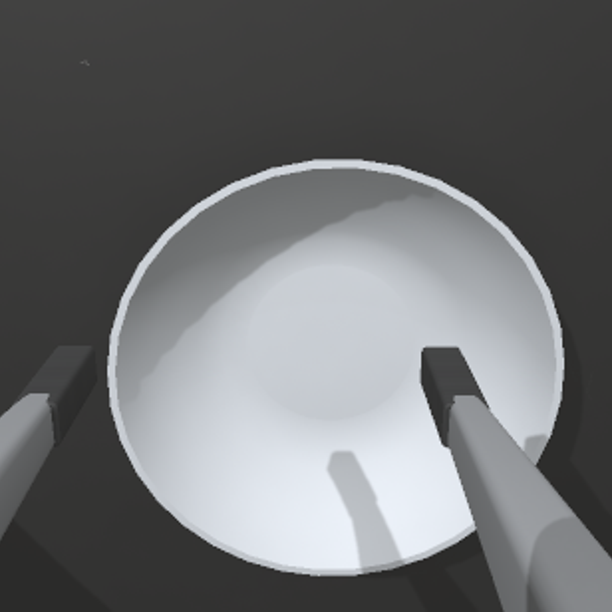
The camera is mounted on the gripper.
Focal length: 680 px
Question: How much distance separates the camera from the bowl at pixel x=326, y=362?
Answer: Approx. 302mm

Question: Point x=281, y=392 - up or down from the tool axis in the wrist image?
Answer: Down

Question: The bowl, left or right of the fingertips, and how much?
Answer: Right: 22mm

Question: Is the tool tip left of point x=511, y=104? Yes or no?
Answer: Yes

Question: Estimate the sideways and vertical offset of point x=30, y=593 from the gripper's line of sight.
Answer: Left: 122mm, down: 187mm

